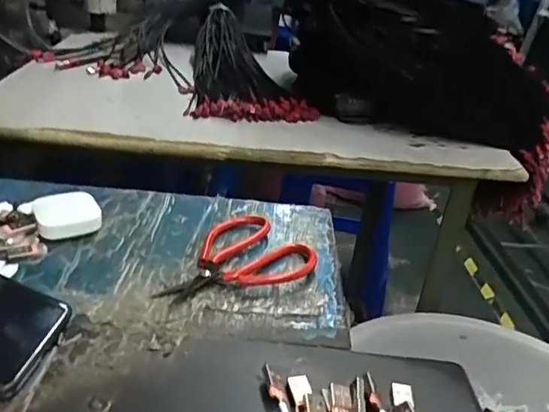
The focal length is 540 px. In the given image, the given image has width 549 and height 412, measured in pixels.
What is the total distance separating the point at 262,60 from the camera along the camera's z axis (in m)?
1.14

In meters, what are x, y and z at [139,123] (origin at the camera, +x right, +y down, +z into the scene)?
(-0.212, -0.129, 0.848)

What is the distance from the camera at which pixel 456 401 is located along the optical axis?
0.33 m

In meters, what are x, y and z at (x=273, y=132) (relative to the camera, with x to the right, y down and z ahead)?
(-0.002, -0.116, 0.855)

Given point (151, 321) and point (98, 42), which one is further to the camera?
point (98, 42)

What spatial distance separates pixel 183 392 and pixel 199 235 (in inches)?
6.35

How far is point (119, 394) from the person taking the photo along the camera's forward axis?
30.5cm

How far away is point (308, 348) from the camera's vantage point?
0.35 meters

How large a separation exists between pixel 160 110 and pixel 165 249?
500mm

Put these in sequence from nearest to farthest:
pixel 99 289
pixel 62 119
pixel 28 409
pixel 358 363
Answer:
1. pixel 28 409
2. pixel 358 363
3. pixel 99 289
4. pixel 62 119

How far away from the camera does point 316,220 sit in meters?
0.49

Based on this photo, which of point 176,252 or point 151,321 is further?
point 176,252

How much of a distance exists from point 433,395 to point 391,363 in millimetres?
32

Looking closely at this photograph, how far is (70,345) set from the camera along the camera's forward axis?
0.33 meters

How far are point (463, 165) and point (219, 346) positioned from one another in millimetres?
509

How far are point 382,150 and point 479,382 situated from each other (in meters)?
0.43

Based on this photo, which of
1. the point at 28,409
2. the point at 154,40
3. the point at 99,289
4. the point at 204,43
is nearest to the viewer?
the point at 28,409

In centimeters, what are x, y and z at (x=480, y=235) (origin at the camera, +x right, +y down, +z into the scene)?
(68.6, 9.9, 180.5)

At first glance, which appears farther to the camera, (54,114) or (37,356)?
(54,114)

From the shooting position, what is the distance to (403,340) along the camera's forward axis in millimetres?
879

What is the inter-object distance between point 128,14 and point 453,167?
1.00 metres

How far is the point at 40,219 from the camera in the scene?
1.389ft

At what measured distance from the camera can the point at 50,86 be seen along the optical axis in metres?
0.89
